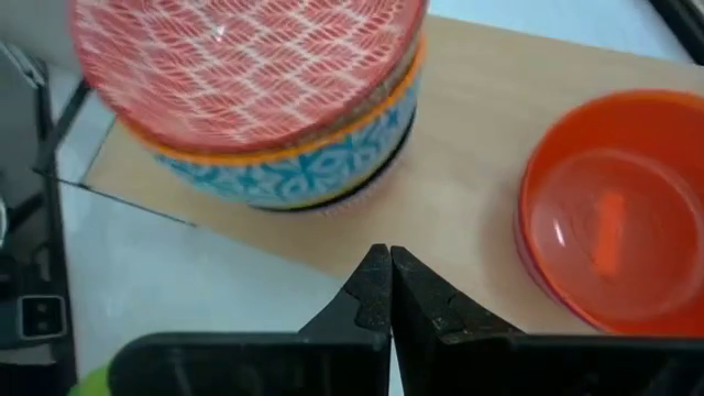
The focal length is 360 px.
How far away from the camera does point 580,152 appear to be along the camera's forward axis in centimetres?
20.2

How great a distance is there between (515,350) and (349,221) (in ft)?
0.643

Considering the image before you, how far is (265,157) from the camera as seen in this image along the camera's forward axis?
10.8 centimetres

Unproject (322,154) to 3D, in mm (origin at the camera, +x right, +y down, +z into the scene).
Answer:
(-10, -14, 114)

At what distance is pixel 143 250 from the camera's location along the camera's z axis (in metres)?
0.396

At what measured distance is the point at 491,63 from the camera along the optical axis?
24.5 cm

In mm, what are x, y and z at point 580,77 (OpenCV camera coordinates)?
(150, -81, 235)

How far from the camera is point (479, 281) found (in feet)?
0.695

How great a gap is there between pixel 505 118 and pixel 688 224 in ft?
0.367

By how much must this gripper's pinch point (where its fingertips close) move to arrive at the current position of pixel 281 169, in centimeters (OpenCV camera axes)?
(-3.4, -2.8, 0.5)

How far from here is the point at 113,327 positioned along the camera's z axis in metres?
0.377

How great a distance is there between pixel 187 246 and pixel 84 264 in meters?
0.125

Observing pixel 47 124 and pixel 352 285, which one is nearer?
pixel 352 285

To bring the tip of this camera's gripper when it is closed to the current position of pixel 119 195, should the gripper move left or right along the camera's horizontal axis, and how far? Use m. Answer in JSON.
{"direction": "left", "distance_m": 0.178}

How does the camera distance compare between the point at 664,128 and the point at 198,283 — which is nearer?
the point at 664,128

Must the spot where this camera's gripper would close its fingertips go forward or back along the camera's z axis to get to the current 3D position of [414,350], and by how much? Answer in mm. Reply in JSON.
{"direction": "back", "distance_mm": 35}

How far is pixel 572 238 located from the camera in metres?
0.196

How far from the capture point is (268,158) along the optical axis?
10.9 centimetres

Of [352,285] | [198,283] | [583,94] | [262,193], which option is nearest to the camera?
[352,285]

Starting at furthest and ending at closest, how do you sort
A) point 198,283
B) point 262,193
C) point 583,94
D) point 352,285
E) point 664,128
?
point 198,283 > point 583,94 > point 664,128 > point 262,193 > point 352,285

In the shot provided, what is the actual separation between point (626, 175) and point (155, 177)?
0.299 metres

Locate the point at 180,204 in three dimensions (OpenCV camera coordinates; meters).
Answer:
(-0.119, 0.003, 0.246)

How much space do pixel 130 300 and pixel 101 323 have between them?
0.038m

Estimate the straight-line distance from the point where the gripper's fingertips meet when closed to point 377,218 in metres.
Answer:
0.120

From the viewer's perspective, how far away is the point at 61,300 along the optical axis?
1.252ft

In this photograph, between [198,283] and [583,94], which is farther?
[198,283]

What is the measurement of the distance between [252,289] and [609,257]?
30.9cm
